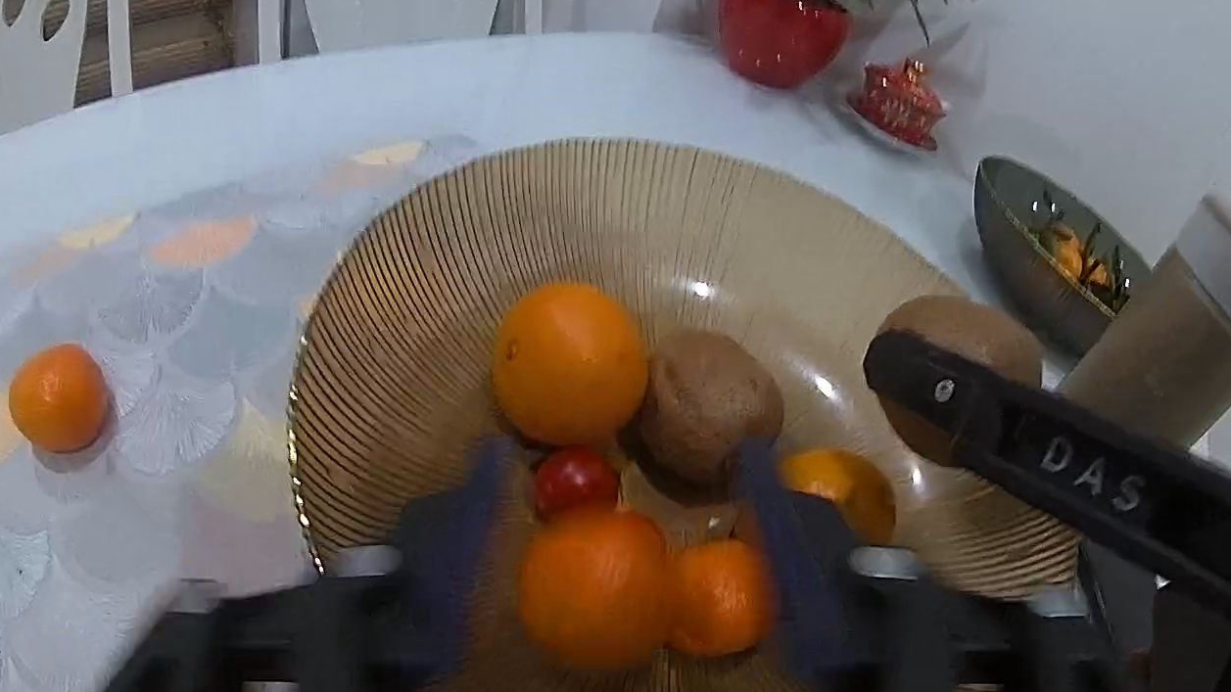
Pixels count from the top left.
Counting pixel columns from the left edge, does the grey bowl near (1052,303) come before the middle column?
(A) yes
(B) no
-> B
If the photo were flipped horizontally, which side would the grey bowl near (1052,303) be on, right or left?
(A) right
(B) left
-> B
